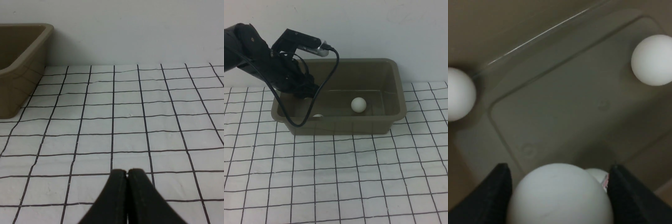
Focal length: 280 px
Input: Camera-to-white table tennis ball at pixel (559, 196) range? [millimetres] Just the number.
Output: 90
Input: Distance of point (527, 69) relative to the white table tennis ball at pixel (559, 196)? [millimetres] Just the number.
Output: 172
Input: So how far is the box floor at pixel (590, 108) from point (501, 80)? [millimetres] Just the number.
Output: 81
Input: point (635, 201) further from lens than the box floor at pixel (590, 108)
Output: nope
Input: Please tell me the depth of point (501, 80) as seen from the camera. [millimetres] Just the number.
Output: 243
Input: Tell me the distance from the camera to point (555, 46). [millimetres] Just the number.
Output: 254
Input: Estimate how far from the lens point (593, 145) is. [millimetres] Just the number.
Output: 233
Input: Camera-to-point (565, 151) range? [millimetres] Just the number.
Output: 229
